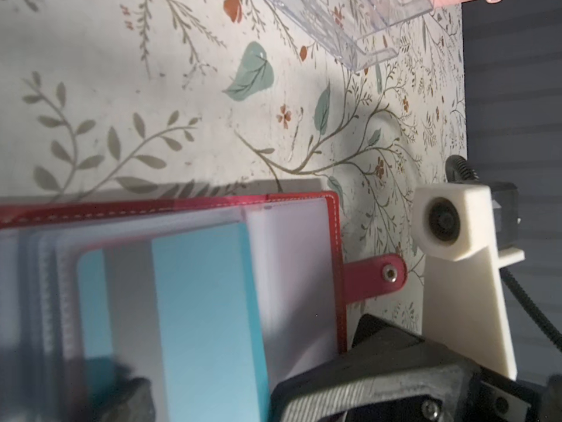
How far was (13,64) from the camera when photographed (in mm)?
98

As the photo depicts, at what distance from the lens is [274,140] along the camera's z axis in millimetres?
178

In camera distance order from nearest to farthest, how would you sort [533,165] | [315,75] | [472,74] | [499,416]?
1. [499,416]
2. [315,75]
3. [533,165]
4. [472,74]

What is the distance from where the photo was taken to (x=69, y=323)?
103 mm

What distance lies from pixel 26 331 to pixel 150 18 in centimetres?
8.6

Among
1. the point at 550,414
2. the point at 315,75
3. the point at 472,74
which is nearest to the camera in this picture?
the point at 550,414

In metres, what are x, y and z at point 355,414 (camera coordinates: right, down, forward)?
(0.035, 0.084, 0.180)

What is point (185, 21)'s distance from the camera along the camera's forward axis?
0.448 ft

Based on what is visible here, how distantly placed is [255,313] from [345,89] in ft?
0.487

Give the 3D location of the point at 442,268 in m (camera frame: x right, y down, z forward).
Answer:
(0.079, 0.026, 0.185)

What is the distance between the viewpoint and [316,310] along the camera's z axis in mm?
192

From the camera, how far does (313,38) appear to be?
0.674 ft

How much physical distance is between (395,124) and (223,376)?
0.243 m

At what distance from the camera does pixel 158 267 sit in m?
0.118

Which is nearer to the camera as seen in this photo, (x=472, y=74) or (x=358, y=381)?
(x=358, y=381)

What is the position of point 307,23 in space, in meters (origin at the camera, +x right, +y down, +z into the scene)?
(0.015, -0.091, 0.197)

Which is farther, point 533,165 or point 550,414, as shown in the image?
point 533,165

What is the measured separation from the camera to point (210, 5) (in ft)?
0.477

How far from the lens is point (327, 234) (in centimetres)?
20.0

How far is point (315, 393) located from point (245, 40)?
0.129 meters

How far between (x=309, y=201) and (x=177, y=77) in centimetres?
8.0

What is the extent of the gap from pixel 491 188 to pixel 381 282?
0.094 metres
